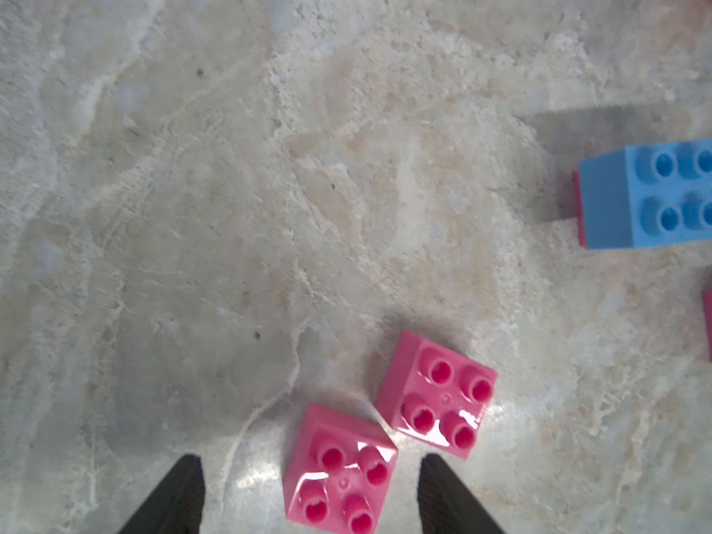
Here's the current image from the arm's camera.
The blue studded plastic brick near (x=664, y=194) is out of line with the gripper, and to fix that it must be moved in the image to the left.
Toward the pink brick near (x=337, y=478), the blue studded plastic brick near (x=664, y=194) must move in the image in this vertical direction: down.
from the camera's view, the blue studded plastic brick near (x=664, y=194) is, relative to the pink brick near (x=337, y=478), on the right.
